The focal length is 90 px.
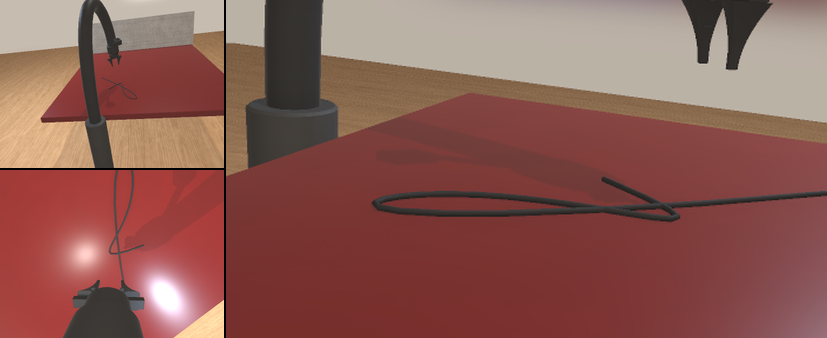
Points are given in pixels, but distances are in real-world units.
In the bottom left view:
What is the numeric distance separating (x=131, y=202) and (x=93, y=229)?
118mm

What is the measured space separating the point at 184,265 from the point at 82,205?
1.059 ft

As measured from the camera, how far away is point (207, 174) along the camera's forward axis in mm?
203

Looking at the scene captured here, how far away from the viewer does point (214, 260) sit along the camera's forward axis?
0.832 feet

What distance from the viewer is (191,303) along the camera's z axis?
0.973 ft

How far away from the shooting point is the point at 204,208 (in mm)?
221

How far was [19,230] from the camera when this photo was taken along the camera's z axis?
275mm

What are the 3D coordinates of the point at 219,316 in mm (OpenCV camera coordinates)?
(1267, 742, 1107)

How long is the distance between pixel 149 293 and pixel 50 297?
13.55 inches

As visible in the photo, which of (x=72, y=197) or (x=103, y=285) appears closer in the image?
(x=72, y=197)

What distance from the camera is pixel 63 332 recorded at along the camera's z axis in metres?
0.386

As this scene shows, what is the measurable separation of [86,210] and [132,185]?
0.124 metres

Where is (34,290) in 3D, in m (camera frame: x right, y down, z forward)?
(-0.280, 0.132, 0.336)

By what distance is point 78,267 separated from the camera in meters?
0.294

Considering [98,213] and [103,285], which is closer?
[98,213]

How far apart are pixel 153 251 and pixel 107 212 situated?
164 millimetres

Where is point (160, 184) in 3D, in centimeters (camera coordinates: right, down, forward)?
(11.0, -15.9, 21.5)

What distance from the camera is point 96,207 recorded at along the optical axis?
239mm

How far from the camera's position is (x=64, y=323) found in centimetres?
37.1

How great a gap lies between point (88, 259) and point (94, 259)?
1.9 centimetres
